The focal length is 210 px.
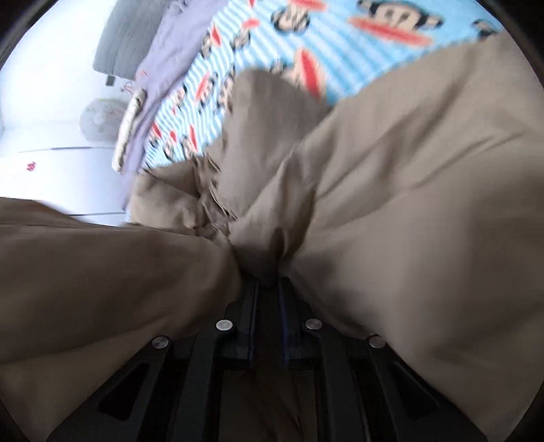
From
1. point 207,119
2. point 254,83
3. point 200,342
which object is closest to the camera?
point 200,342

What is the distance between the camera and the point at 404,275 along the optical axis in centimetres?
7.7

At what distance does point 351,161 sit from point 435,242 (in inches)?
2.28

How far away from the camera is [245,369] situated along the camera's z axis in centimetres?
6.0

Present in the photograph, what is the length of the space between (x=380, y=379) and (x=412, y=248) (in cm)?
5.8

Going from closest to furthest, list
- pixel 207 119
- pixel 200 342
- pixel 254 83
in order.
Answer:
pixel 200 342
pixel 254 83
pixel 207 119

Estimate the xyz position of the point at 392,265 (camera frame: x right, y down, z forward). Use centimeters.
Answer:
(5.8, 1.5, 8.2)

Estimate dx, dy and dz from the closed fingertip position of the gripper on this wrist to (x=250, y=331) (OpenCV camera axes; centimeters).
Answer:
(-0.7, 0.0, -5.7)

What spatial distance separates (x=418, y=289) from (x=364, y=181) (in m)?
0.06

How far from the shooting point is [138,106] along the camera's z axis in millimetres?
617

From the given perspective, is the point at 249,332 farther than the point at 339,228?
No

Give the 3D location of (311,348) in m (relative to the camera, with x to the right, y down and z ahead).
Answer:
(0.016, 0.041, 0.066)

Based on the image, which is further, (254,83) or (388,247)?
(254,83)

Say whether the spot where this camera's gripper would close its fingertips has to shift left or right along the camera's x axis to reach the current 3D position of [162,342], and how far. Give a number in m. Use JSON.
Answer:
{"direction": "left", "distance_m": 0.040}

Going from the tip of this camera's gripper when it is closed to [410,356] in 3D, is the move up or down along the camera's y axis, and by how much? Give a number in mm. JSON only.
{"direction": "down", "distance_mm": 21}

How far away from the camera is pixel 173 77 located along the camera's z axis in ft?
1.28

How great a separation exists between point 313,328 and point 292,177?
0.08 m

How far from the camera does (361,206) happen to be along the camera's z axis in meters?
0.10

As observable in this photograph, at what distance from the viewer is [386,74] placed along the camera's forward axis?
0.08 meters

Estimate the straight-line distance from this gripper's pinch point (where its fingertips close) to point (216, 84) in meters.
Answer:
0.31

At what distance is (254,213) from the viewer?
120mm

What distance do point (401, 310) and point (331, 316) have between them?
42 millimetres

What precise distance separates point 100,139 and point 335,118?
6.963 ft

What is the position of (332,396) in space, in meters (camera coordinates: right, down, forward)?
(0.018, 0.044, 0.042)

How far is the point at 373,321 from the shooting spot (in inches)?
3.50

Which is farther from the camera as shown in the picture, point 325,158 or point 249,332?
point 325,158

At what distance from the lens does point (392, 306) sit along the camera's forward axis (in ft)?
0.26
